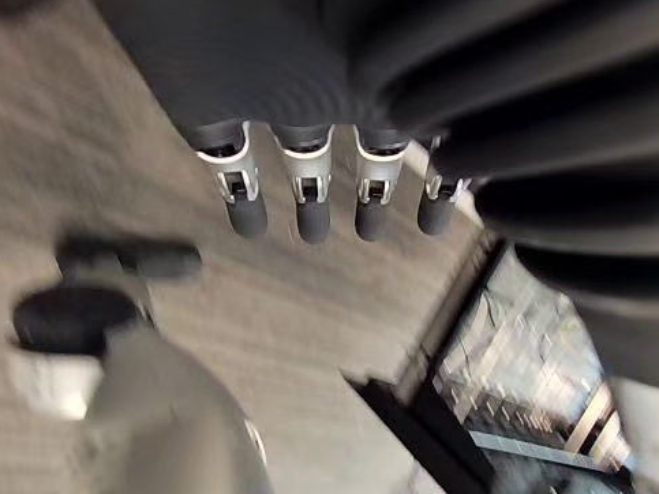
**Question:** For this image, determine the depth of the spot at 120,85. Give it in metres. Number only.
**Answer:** 0.594

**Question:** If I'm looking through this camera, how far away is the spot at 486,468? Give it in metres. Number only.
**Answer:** 0.364

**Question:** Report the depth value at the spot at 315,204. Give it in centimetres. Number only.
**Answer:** 19.1

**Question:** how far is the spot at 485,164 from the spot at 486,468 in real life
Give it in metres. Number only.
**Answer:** 0.383

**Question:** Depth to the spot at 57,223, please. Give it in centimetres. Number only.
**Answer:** 61.5

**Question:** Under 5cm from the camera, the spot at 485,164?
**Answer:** no

